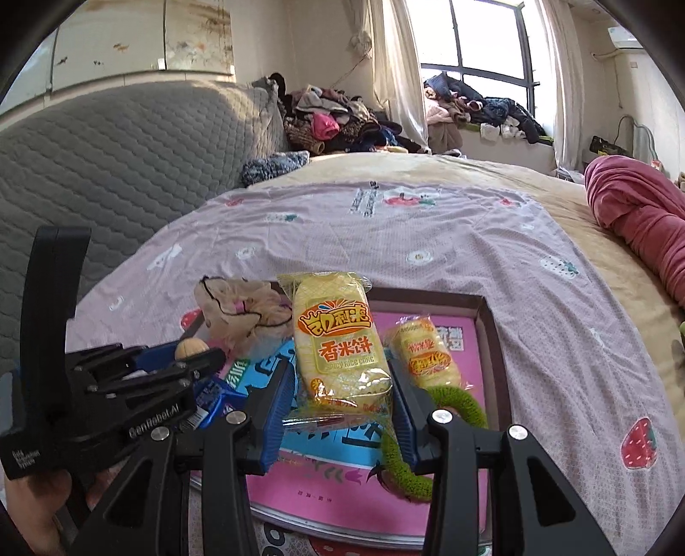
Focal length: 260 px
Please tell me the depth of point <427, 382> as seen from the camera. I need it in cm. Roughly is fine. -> 18
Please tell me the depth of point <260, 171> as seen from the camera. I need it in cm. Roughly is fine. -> 99
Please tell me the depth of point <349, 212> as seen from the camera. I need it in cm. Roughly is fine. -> 50
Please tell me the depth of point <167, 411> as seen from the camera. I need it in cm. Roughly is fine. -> 10
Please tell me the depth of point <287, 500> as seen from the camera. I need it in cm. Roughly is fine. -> 14
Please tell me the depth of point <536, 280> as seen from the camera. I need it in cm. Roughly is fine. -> 28
